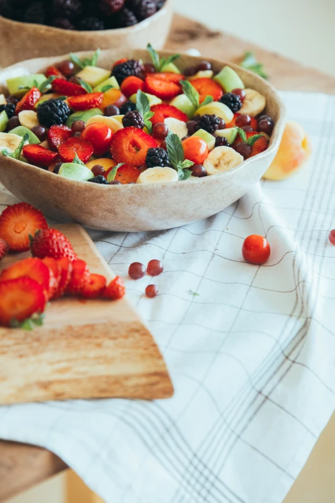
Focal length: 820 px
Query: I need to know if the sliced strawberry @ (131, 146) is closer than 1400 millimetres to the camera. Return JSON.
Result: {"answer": true}
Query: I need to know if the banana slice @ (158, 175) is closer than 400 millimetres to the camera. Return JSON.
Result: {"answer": false}
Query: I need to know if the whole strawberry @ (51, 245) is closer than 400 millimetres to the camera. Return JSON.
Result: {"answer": false}
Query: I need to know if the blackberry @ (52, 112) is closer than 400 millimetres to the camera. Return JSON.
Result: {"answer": false}
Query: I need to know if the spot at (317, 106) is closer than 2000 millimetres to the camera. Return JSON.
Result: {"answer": true}
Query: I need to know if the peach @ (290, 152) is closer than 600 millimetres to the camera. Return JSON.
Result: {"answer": false}
